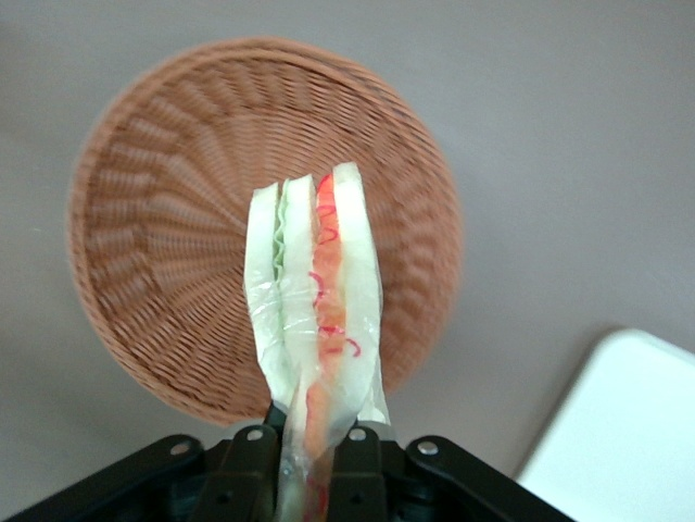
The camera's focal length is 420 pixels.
1. Find the basket. Give the pixel, then the depth in millimeters. Format: JSON
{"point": [163, 228], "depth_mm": 354}
